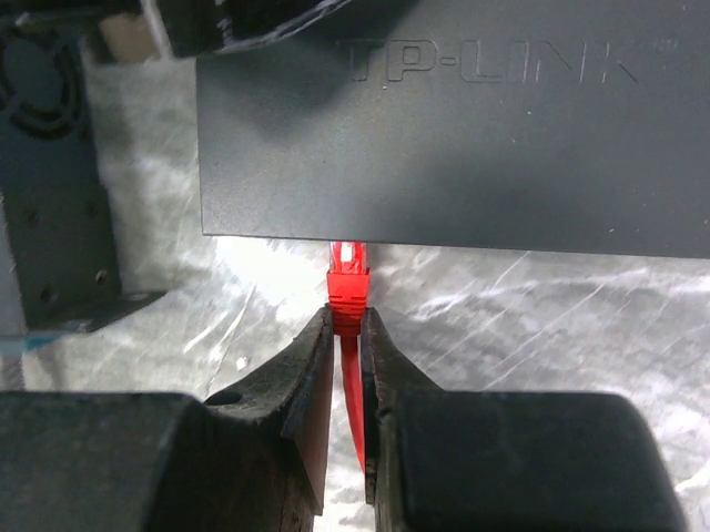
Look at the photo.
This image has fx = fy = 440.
Query: Less than 2 centimeters between the lens and the spot at (193, 420)? Answer in JSON.
Result: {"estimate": false}
Query: Which would the camera see as farther away: the spot at (412, 23) or the spot at (60, 232)? Answer in JSON.
Result: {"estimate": "spot at (60, 232)"}
Query: At what distance from the camera does the spot at (178, 319) appear? [cm] Answer in JSON.
Result: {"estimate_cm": 16.5}
Query: does the spot at (493, 34) exceed 8 centimeters in distance from the camera
Answer in JSON.
Result: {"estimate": true}
Query: Depth estimate for the spot at (526, 226), please. [cm] Answer in JSON.
Result: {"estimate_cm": 12.0}
Query: Give me the range from the camera to the spot at (381, 105). [cm] Answer in JSON.
Result: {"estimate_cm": 12.0}
Query: Distance of the spot at (60, 232) relative to the spot at (412, 23)? [cm] Answer in JSON.
Result: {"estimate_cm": 12.2}
